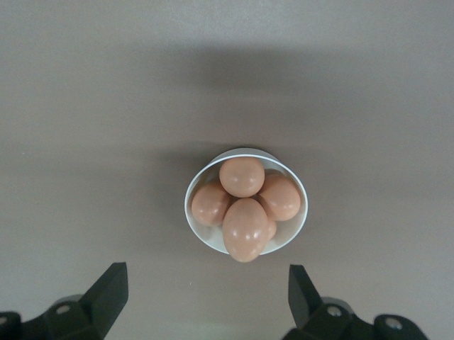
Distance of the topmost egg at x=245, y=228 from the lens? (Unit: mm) 241 millimeters
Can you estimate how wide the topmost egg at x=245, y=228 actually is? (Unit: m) 0.049 meters
